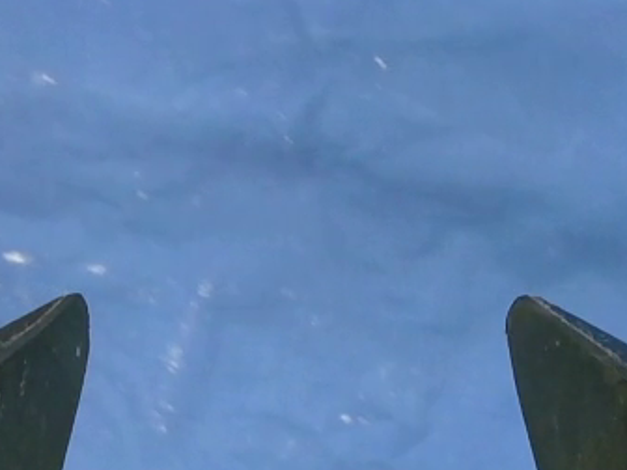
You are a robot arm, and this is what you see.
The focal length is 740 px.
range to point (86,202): 34.5 centimetres.
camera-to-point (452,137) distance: 28.5 centimetres.
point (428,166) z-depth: 29.2 centimetres.
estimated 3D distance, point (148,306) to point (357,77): 15.3 centimetres.
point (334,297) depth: 32.3 centimetres.
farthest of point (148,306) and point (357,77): Point (148,306).
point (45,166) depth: 34.7 centimetres.
